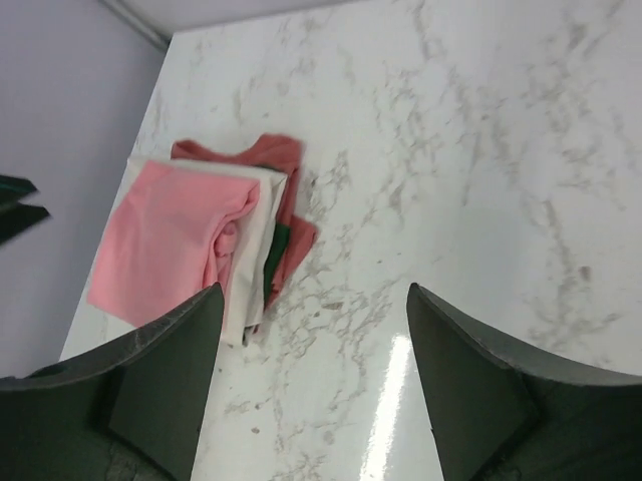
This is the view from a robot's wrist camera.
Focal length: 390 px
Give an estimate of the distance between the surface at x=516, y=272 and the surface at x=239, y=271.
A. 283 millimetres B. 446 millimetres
A.
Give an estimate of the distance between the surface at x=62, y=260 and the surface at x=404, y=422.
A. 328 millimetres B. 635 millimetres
B.
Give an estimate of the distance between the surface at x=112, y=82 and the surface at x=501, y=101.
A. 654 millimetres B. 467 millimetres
A.
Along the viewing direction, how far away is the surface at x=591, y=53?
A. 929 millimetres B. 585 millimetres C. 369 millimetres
C.
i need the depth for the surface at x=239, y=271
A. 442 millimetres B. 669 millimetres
A.
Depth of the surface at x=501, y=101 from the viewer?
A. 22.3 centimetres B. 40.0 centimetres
B.
